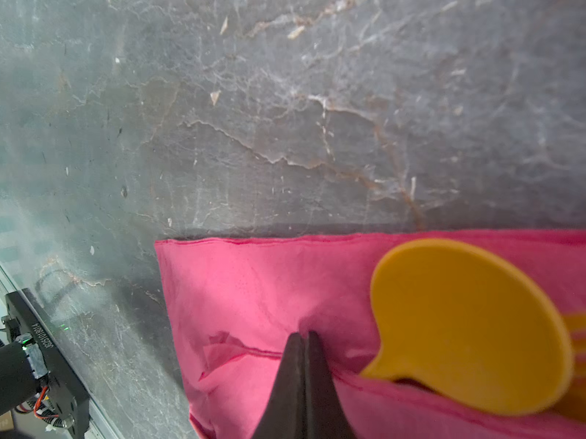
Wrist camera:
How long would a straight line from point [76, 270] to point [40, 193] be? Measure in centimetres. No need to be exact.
Roughly 8 centimetres.
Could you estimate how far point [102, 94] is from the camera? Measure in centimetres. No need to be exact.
Close to 15 centimetres.
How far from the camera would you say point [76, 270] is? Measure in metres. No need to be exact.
Roughly 0.22 metres from the viewpoint.
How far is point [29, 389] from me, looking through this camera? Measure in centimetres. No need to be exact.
28 centimetres, roughly.
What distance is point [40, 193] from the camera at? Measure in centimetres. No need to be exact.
It's about 23 centimetres away.
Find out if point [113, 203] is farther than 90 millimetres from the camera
Yep
